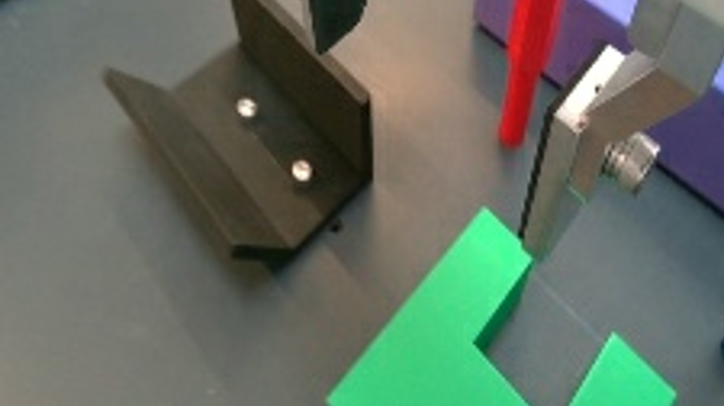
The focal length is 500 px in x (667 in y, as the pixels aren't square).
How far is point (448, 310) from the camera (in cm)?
21.5
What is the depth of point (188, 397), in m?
0.226
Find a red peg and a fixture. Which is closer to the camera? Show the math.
Red peg: at (532, 37), depth ≈ 24.3 cm
Fixture: at (242, 133), depth ≈ 28.8 cm
Comparison: 24.3 < 28.8
Answer: red peg
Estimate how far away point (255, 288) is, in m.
0.252
